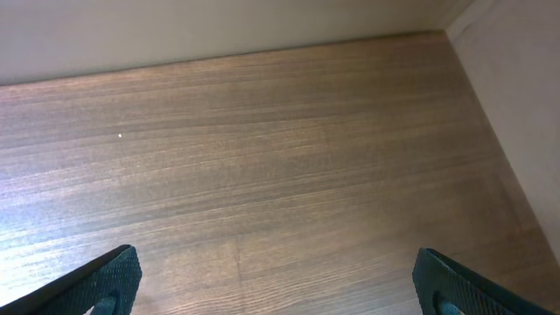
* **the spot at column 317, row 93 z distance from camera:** 19 inches
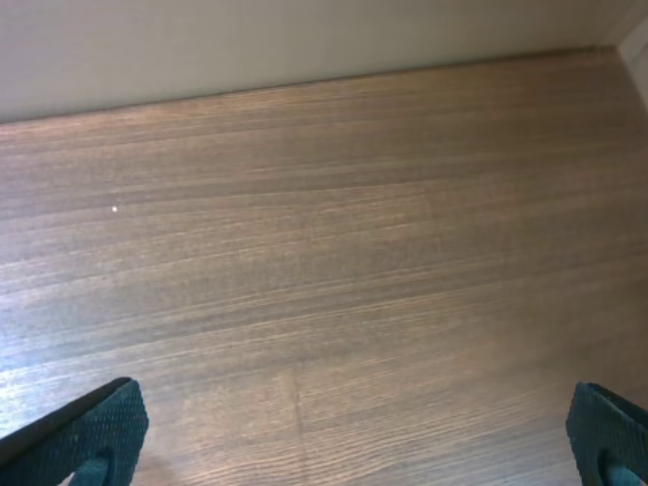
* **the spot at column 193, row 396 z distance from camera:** 15 inches
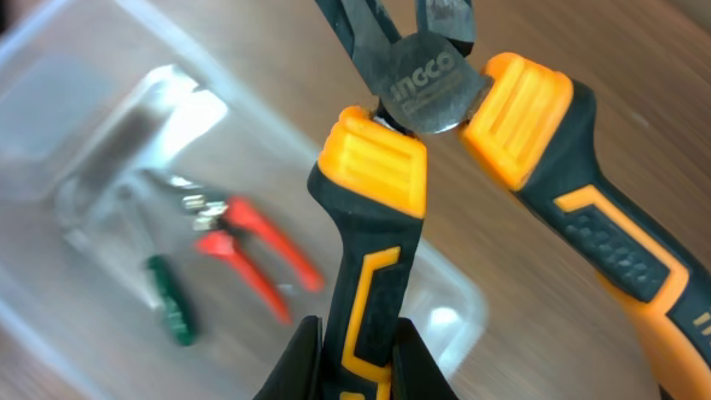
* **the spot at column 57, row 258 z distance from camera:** 12 inches
